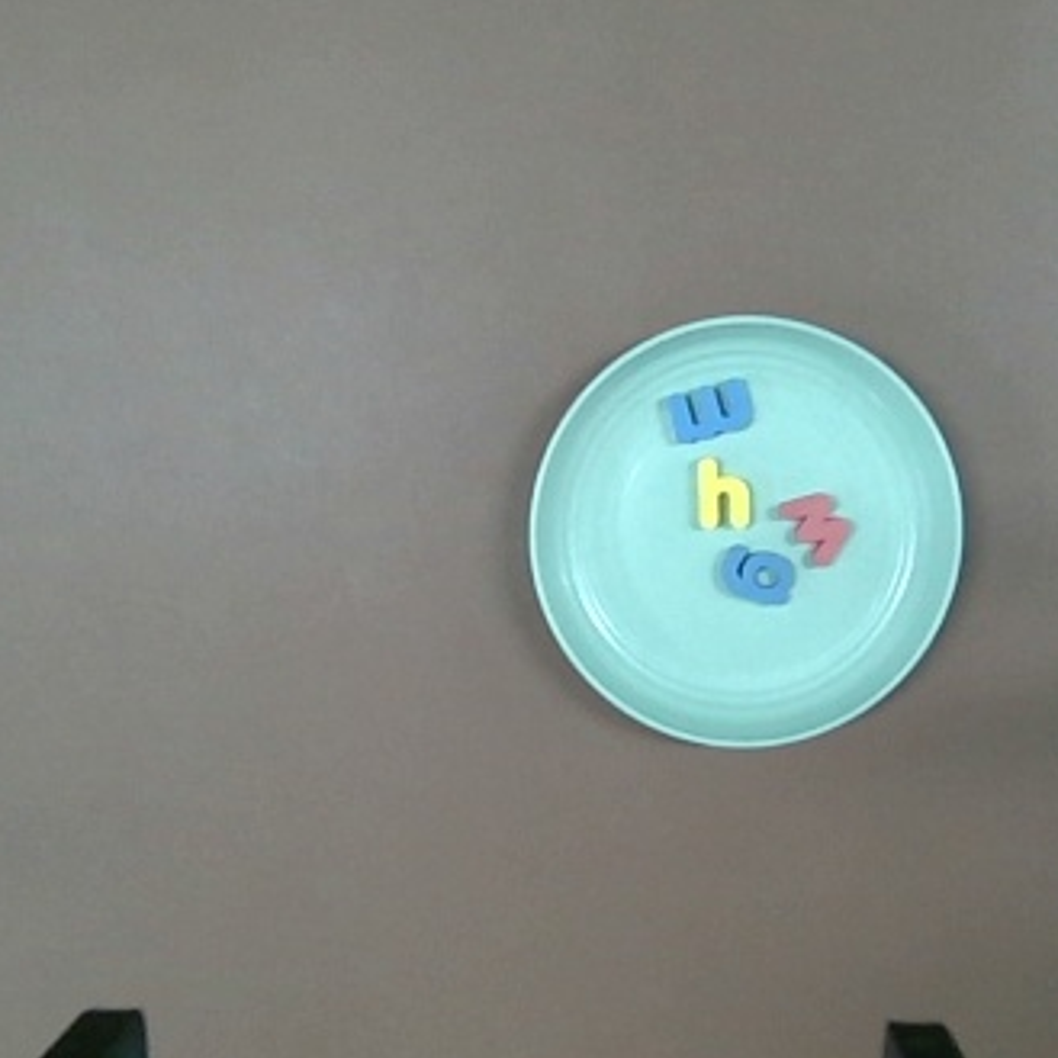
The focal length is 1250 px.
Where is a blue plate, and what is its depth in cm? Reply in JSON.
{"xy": [747, 516], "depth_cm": 59.1}
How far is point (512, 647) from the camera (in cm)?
61.4
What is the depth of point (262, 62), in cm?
58.2
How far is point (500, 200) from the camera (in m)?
0.585
